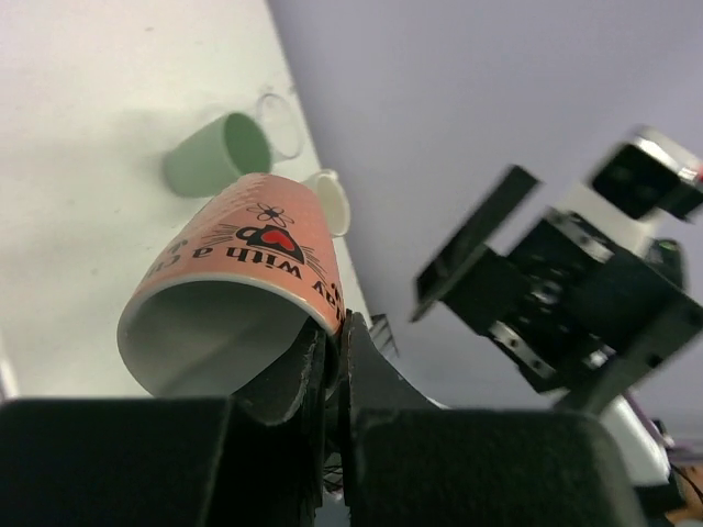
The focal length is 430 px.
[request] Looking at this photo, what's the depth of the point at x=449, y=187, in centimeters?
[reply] 75.0 centimetres
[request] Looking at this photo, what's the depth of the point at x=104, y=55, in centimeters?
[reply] 43.6 centimetres
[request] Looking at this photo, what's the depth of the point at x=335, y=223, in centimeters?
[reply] 57.4 centimetres
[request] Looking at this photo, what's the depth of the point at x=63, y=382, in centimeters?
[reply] 34.8 centimetres
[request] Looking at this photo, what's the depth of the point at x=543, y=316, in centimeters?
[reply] 26.2 centimetres
